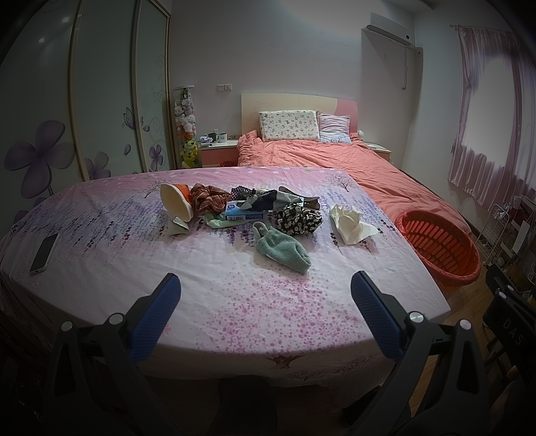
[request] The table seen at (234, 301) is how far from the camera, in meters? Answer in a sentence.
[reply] The depth is 0.25 meters.
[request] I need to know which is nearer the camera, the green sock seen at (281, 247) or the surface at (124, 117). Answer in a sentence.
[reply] The green sock seen at (281, 247) is closest.
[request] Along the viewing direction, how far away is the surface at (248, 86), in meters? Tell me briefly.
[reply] About 2.03 meters from the camera.
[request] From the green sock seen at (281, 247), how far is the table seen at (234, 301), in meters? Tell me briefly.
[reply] Close to 0.11 meters.
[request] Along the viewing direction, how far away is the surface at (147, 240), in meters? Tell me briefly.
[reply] 0.35 meters.
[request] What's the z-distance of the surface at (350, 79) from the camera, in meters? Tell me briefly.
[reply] About 2.03 meters from the camera.
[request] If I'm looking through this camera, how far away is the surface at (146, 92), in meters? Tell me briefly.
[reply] About 1.39 meters.
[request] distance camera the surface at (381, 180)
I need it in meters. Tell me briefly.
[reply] 1.33 meters, roughly.
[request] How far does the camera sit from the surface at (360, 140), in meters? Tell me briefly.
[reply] Roughly 2.41 meters.
